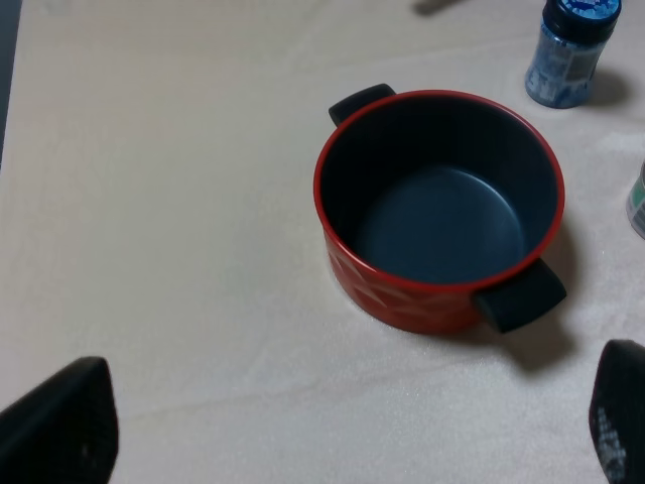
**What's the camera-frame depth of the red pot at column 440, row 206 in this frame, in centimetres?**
About 42.6 centimetres.

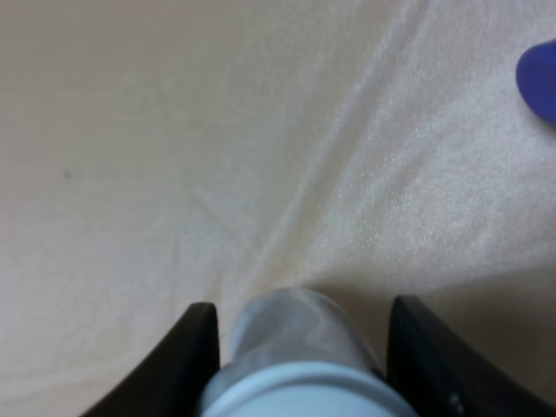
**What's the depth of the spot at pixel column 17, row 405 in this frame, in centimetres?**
About 22.4 centimetres.

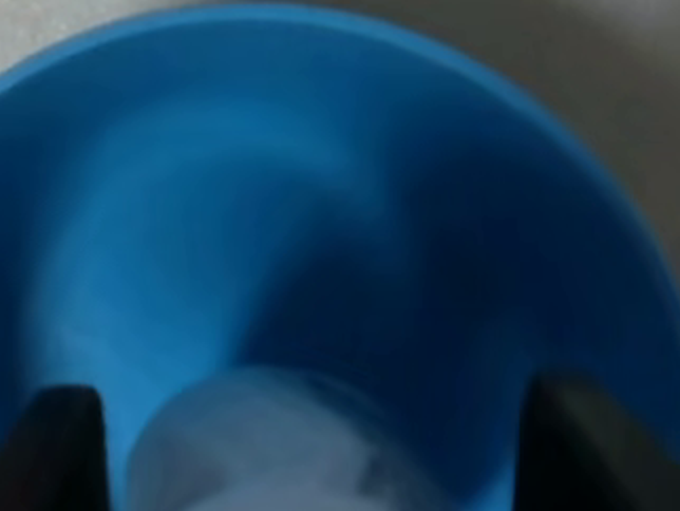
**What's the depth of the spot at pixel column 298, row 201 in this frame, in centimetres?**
About 20.0 centimetres.

